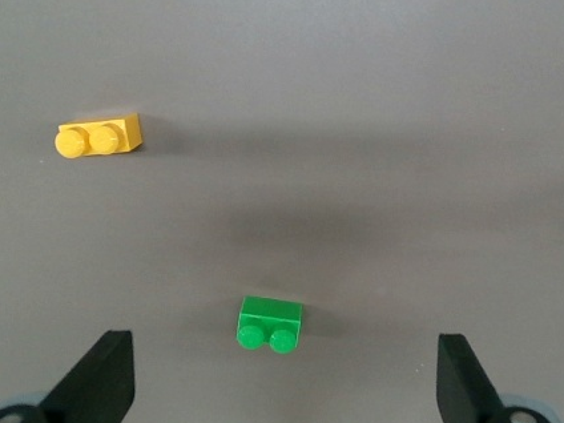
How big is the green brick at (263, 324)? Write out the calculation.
Physical size ≈ 6.3 cm
Endpoints: (238, 321), (300, 329)
Apparent size = sqrt((300 - 238)^2 + (329 - 321)^2) = 63 px
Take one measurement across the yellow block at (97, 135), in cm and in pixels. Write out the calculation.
Physical size ≈ 3.1 cm
Endpoints: (95, 121), (100, 154)
Apparent size = sqrt((100 - 95)^2 + (154 - 121)^2) = 33 px
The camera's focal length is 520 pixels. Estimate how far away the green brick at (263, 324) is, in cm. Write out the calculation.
Distance from the camera = focal length * physical size / apparent size = 520 * 6.3 / 63 = 52.0 cm
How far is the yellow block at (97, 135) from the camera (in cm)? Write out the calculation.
Distance from the camera = focal length * physical size / apparent size = 520 * 3.1 / 33 = 48.8 cm
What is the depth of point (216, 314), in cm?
56.3
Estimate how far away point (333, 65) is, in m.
0.504
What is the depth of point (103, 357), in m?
0.131
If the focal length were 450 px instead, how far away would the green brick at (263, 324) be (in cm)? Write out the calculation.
Distance from the camera = focal length * physical size / apparent size = 450 * 6.3 / 63 = 45.0 cm
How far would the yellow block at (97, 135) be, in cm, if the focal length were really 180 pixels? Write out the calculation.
Distance from the camera = focal length * physical size / apparent size = 180 * 3.1 / 33 = 16.9 cm
